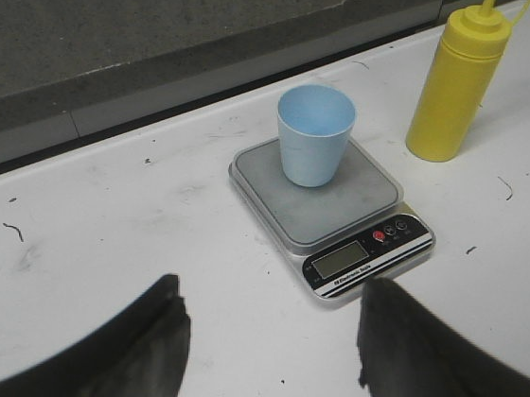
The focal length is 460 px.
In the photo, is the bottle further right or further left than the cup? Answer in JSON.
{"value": "right"}
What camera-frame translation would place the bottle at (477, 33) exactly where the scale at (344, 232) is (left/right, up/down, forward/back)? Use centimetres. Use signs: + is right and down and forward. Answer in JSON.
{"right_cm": -12, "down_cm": 19, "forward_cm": 1}
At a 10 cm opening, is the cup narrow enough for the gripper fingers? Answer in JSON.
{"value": true}
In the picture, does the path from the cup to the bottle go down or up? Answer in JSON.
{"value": "up"}
